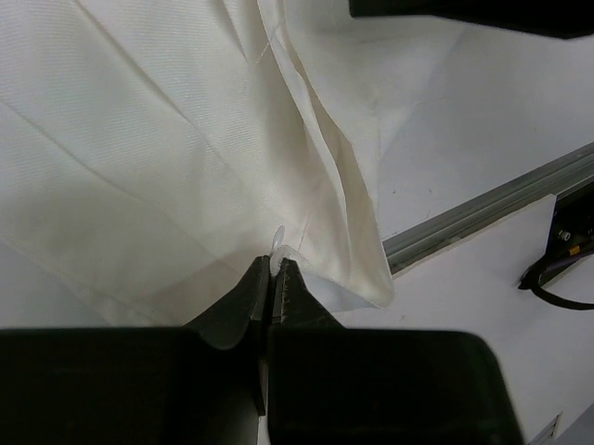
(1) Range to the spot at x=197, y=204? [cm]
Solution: 18.4 centimeters
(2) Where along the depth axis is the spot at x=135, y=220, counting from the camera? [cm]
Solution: 17.2 centimeters
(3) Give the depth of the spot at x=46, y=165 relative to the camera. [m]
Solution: 0.150 meters
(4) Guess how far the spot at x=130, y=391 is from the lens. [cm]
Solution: 3.1 centimeters
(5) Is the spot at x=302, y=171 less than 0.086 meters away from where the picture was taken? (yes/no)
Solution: no
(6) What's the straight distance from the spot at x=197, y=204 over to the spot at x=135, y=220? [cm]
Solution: 3.0 centimeters
